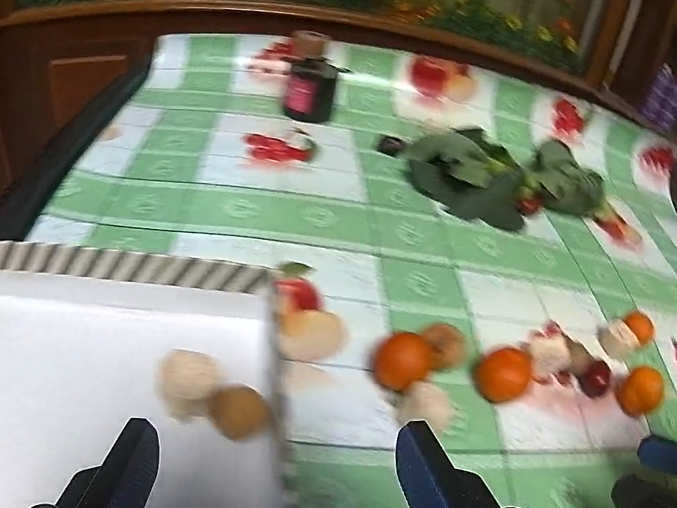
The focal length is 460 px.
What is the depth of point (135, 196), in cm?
31.9
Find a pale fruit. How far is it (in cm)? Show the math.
Location: (189, 381)
Endpoints: (170, 413), (203, 353)
Span in pixels = sqrt((203 - 170)^2 + (413 - 353)^2) = 68 px
Actual span ≈ 3.1 cm
Depth = focal length * actual span / span in pixels = 460 * 3.1 / 68 = 21.0 cm
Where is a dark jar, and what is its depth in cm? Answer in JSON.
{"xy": [309, 86], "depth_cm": 40.4}
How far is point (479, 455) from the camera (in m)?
0.21
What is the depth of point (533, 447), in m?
0.22
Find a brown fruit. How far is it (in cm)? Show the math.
Location: (241, 412)
Endpoints: (226, 386), (251, 438)
Span in pixels = sqrt((251 - 226)^2 + (438 - 386)^2) = 58 px
Actual span ≈ 2.6 cm
Depth = focal length * actual span / span in pixels = 460 * 2.6 / 58 = 20.6 cm
